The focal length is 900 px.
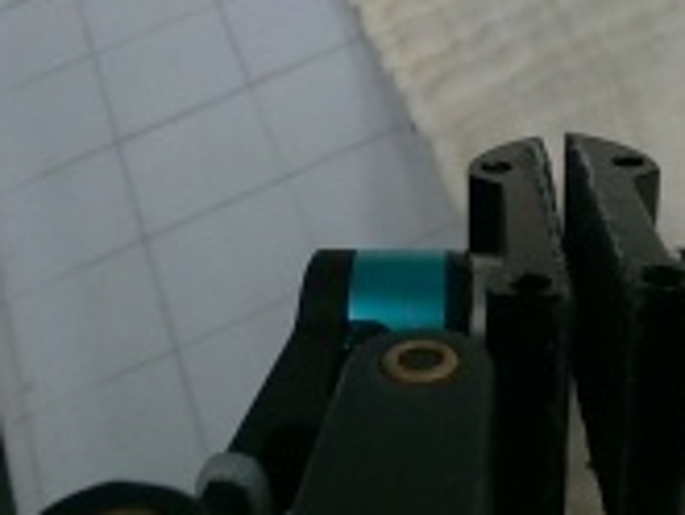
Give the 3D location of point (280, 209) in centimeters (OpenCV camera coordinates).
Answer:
(-0.9, -0.7, 13.8)

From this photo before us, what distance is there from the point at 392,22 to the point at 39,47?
0.205ft

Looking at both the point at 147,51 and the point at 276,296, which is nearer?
the point at 276,296

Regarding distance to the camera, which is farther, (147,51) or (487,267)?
(147,51)

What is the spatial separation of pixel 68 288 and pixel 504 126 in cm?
7.0

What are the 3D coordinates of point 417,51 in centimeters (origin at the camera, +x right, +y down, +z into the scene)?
(1.2, -3.3, 14.3)

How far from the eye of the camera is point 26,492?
5.13 inches

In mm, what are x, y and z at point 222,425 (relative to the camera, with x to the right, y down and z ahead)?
(-16, 22, 127)

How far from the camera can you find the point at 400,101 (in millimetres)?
140

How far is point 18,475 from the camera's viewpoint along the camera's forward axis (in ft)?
0.43

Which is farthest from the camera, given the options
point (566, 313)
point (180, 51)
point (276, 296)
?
point (180, 51)

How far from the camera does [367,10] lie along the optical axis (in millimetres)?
149

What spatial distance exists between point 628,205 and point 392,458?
0.04 metres

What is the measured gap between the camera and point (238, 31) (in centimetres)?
15.3

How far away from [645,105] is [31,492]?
102 millimetres

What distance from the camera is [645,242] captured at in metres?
0.08

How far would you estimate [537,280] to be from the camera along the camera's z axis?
7.9cm

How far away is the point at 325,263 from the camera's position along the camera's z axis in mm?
89

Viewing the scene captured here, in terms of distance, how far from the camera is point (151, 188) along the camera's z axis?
14.5 cm

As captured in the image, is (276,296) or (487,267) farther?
(276,296)

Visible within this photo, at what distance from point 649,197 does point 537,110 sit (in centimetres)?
4.5

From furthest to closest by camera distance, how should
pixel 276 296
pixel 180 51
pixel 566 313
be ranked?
pixel 180 51
pixel 276 296
pixel 566 313

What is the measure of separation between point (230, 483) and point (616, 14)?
101 mm
